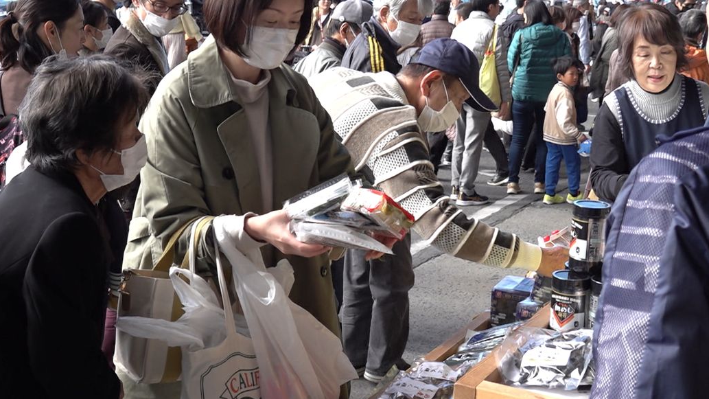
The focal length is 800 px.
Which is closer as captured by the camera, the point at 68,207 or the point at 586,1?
the point at 68,207

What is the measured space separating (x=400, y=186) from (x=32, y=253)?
1.36m

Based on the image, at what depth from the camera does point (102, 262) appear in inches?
68.3

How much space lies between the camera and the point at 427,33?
28.6 feet

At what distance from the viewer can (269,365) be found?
6.84ft

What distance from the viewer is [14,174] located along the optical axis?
257cm

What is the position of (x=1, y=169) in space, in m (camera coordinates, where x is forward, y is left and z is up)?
(3.32, 1.49, 0.13)

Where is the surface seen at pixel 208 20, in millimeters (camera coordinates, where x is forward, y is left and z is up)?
(2184, 402, 492)

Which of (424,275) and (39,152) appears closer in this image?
(39,152)

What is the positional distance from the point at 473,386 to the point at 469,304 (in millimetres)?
3275

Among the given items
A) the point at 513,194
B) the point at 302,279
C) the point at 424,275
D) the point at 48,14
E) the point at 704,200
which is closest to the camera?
the point at 704,200

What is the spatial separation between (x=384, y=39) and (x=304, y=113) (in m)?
2.77

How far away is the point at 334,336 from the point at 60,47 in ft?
7.52

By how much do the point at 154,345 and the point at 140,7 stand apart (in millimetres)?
2918

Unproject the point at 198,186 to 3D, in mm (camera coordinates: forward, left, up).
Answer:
(2128, 420, 35)

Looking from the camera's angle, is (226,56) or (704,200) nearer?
(704,200)

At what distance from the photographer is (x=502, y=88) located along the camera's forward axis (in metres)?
8.16

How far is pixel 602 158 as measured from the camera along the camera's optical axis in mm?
3379

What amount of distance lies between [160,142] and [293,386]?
740 mm

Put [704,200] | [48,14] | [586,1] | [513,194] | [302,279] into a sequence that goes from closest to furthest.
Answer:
[704,200], [302,279], [48,14], [513,194], [586,1]

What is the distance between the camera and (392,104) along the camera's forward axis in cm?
283

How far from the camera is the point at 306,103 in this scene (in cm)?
235

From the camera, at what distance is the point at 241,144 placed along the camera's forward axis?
2.15 metres
